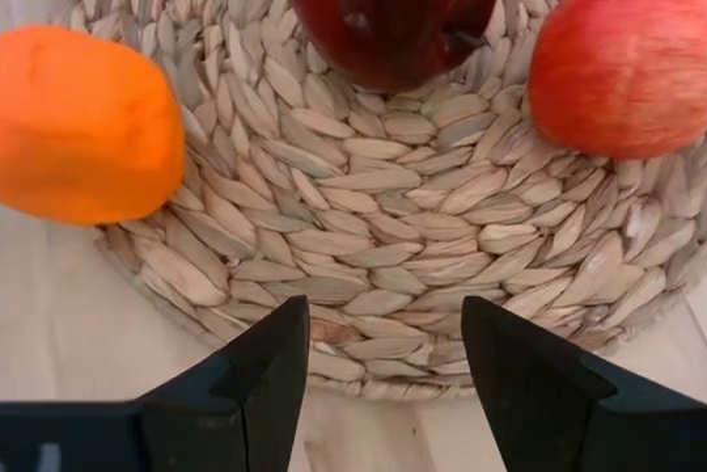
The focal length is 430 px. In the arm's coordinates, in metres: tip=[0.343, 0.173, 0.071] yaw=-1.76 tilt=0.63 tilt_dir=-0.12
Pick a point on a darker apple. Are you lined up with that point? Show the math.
Darker apple: at (394, 41)
Spot straight below the gripper: (385, 327)
Error right in the picture ~ 0.004 m
Error up in the picture ~ 0.102 m
Picture right, in the arm's axes = (cos(yaw), sin(yaw)) = (cos(-1.76), sin(-1.76)) = (-0.188, -0.982)
Picture up, in the arm's axes = (-sin(yaw), cos(yaw)) = (0.982, -0.188)
Move = error right * picture right + error up * picture up = 0.004 * (-0.188, -0.982) + 0.102 * (0.982, -0.188) = (0.099, -0.023) m
Goal = tip + move = (0.343, 0.173) + (0.099, -0.023) = (0.442, 0.150) m
Distance to move = sqrt(0.099**2 + (-0.023)**2) = 0.102 m
Lined up (within 0.02 m)? 0.102 >= 0.02, so no
